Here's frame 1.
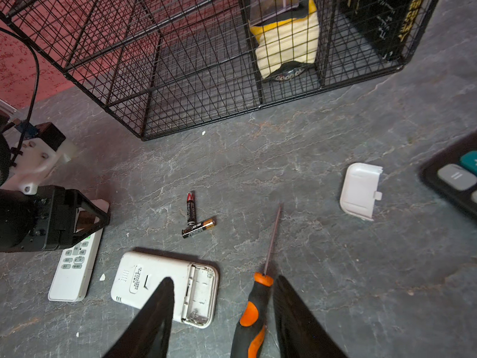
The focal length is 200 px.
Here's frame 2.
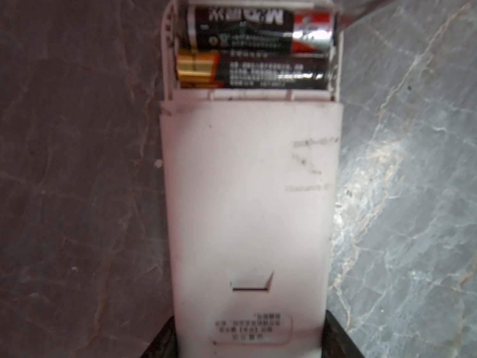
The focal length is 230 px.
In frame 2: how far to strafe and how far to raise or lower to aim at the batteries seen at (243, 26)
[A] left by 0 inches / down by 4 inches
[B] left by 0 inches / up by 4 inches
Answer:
B
